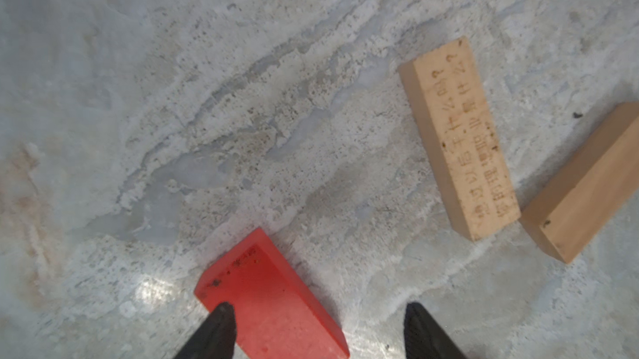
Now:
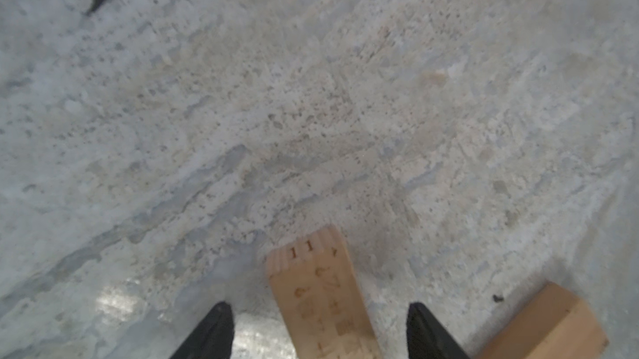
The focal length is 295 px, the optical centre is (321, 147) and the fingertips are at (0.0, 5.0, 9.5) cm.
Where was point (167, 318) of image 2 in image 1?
[326, 116]
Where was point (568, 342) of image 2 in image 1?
out of view
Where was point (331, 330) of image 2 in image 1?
[459, 107]
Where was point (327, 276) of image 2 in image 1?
[455, 62]
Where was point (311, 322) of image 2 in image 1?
[444, 100]
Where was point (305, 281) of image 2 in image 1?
[439, 65]
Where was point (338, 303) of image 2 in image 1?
[463, 85]
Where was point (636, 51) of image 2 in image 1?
out of view
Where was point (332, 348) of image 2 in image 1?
[460, 123]
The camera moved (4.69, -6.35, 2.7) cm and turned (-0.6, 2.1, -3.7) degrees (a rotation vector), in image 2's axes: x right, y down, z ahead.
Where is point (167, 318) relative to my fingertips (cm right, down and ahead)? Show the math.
Match in image 1: (326, 116)
Lens distortion: small
With the camera's turn undone = (326, 116) rotated by (0.6, -2.1, 3.7) degrees = (317, 113)
Parallax in y = 113 - 318 = -205 px
Pixels from centre = 113 - 147 = -34 px
Depth = (focal length * move down - pixels from centre * move ahead) / parallax = (295 * (-6.35) - (-34) * 2.7) / (-205) = (-1873.25 - (-91.8)) / (-205) = -1781.45 / (-205) = 8.7 cm
Right of the camera: about -4.5 cm
Down from the camera: about 4.7 cm
Offset = (right, down, depth) - fingertips = (-4.5, 4.7, 8.7) - (0.0, 5.0, 9.5) = (-4.5, -0.3, -0.8) cm
Between the fingers? maybe
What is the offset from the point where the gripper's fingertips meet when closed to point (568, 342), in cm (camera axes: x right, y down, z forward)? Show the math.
Match in image 1: out of view, so can't triangulate
Depth by eye: about 10.8 cm
Right of the camera: about 9.1 cm
Down from the camera: about 6.7 cm
Offset = (right, down, depth) - fingertips = (9.1, 6.7, 10.8) - (0.0, 5.0, 9.5) = (9.1, 1.7, 1.3) cm
Between the fingers? no
